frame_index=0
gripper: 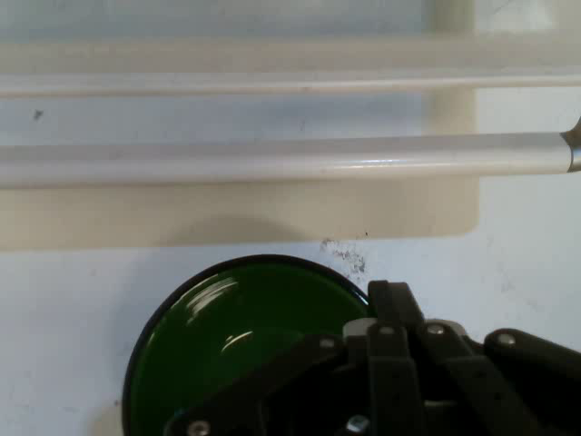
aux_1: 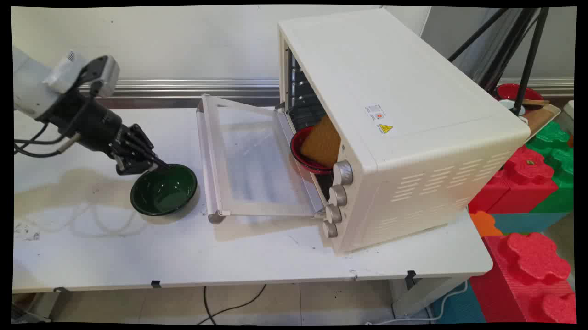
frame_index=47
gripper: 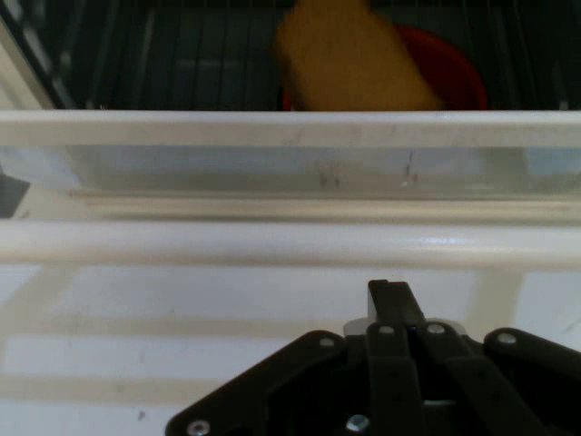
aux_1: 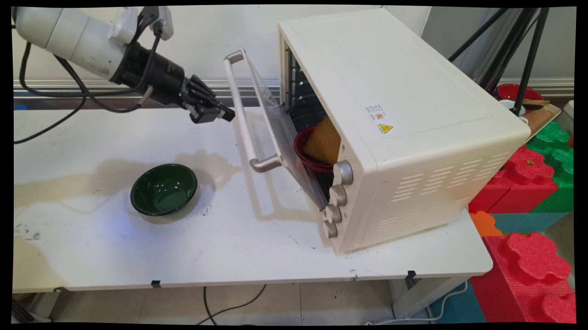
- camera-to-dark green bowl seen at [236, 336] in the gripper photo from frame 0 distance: 35.6 cm
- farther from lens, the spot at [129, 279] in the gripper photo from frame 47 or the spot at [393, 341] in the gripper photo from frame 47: The spot at [129, 279] in the gripper photo from frame 47
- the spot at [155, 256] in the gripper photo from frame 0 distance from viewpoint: 38.6 cm
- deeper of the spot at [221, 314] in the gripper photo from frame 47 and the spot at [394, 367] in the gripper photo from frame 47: The spot at [221, 314] in the gripper photo from frame 47
